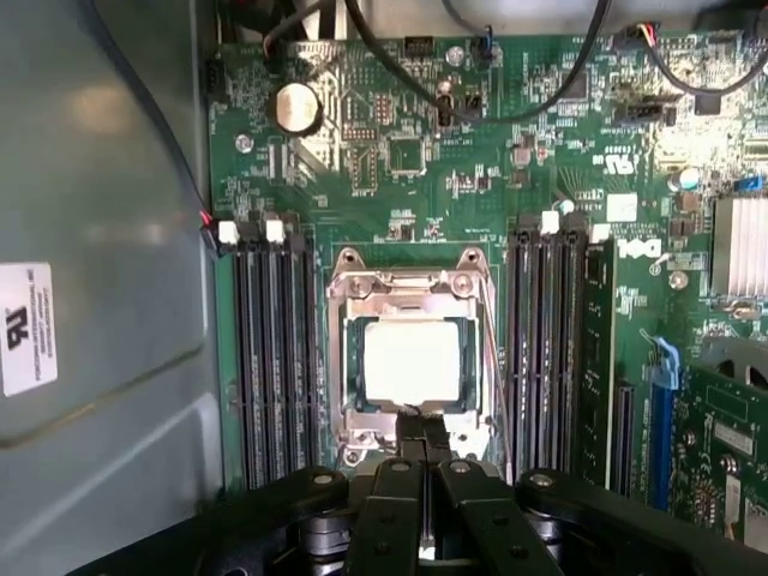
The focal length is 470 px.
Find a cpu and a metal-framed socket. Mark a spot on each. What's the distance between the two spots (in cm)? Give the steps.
Cpu: at (412, 363), depth ≈ 21.2 cm
Metal-framed socket: at (407, 277), depth ≈ 21.0 cm
Difference in the image plane ≈ 3.8 cm
Depth difference = 21.2 − 21.0 = 0.2 cm
Straight-line distance = √(difference in the image plane² + depth difference²) = √(3.8² + 0.2²) = 3.8 cm
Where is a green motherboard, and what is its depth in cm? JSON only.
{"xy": [385, 133], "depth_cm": 21.1}
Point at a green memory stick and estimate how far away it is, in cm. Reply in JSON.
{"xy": [597, 347], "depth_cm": 19.6}
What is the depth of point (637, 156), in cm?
20.8
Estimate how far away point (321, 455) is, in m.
0.226
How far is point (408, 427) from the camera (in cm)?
14.7
